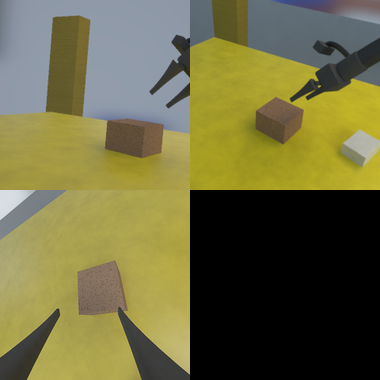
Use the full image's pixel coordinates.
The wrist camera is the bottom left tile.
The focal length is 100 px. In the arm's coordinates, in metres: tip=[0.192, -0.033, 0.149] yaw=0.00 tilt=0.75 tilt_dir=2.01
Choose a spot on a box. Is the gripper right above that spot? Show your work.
Box: pixel (100, 290)
Going straight down, the gripper lands at: (111, 313)
Gap right in the picture: about -0.001 m
Gap up in the picture: about 0.046 m
Picture right, in the arm's axes = (cos(yaw), sin(yaw)) = (cos(0.00), sin(0.00)) = (1.000, 0.000)
Picture up, in the arm's axes = (-sin(yaw), cos(yaw)) = (0.000, 1.000)
Move = gap right * picture right + gap up * picture up = -0.001 * (1.000, 0.000) + 0.046 * (0.000, 1.000) = (-0.001, 0.046) m
Goal = tip + move = (0.192, -0.033) + (-0.001, 0.046) = (0.191, 0.013) m
Distance to move = sqrt((-0.001)^2 + 0.046^2) = 0.046 m
Lined up (within 0.02 m)? 0.046 >= 0.02, so no
